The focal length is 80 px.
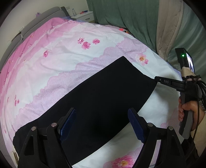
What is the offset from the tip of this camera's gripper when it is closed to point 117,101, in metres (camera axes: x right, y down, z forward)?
(0.048, 0.007, 0.111)

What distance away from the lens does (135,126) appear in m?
0.09

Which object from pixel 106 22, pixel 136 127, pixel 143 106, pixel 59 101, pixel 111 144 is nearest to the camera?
pixel 136 127

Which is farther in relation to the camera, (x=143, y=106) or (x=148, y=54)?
(x=148, y=54)

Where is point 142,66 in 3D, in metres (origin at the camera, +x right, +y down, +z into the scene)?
(0.168, -0.089, 0.284)

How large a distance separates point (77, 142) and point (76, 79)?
0.731 feet

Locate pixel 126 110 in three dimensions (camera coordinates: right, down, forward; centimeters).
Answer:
(7.7, 7.0, 22.7)

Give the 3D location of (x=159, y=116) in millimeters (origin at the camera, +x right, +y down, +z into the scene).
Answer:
(193, 96, 201)

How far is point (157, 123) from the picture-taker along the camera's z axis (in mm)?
195

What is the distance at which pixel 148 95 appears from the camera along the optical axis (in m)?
0.23

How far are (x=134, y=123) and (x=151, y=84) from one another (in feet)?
0.71

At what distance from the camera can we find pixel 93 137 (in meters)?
0.21

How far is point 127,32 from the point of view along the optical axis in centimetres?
100.2

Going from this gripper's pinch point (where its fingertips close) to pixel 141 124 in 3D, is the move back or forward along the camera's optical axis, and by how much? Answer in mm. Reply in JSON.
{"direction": "back", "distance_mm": 54}

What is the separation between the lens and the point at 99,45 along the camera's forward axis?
323 millimetres

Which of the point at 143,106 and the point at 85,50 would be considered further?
the point at 85,50

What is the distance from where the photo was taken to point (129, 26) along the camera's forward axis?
2.944ft

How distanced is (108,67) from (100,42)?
5.50 inches

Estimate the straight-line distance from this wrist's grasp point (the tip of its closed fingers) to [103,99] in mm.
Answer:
117

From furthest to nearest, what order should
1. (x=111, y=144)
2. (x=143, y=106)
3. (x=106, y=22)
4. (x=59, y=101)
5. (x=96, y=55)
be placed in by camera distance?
(x=106, y=22)
(x=96, y=55)
(x=59, y=101)
(x=143, y=106)
(x=111, y=144)

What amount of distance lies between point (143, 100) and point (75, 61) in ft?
0.99

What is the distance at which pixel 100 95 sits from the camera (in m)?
0.25

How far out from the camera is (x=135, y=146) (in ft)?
0.59

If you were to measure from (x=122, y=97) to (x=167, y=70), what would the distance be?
0.774 feet

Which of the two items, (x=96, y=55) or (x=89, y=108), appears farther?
(x=96, y=55)

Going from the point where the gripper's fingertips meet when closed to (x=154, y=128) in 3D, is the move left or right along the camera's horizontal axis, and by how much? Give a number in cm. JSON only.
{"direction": "right", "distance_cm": 5.8}

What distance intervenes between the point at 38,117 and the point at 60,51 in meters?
0.34
